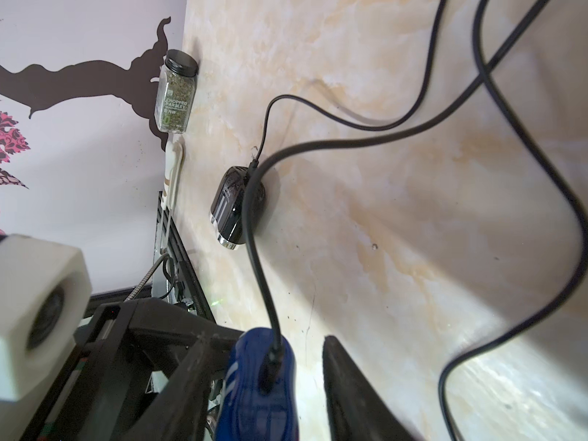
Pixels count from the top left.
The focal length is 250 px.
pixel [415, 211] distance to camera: 13.2 centimetres
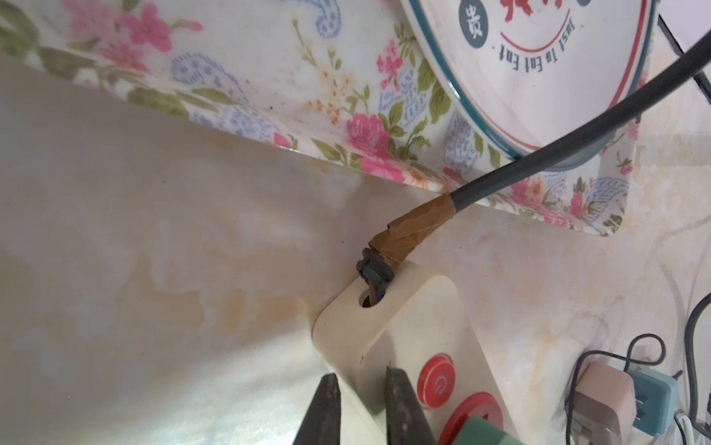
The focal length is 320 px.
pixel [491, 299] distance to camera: 17.2 centimetres
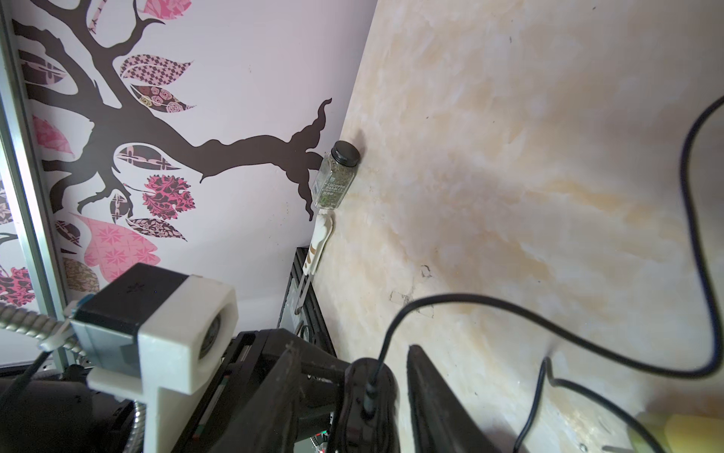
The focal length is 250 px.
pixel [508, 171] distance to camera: 19.2 centimetres
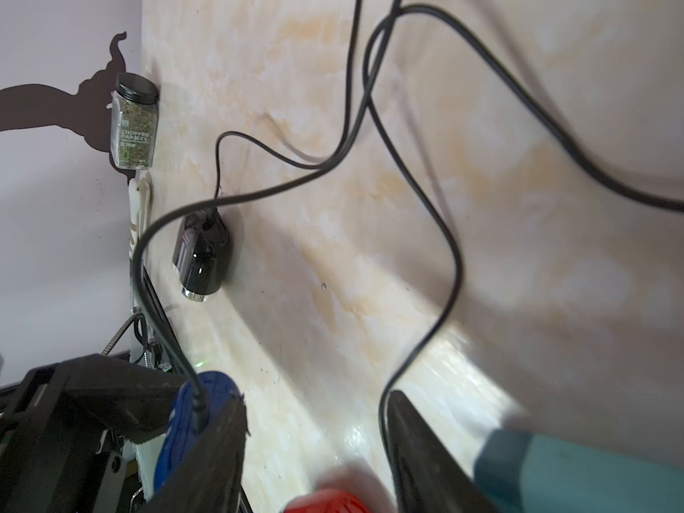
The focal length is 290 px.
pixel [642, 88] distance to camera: 7.7 centimetres
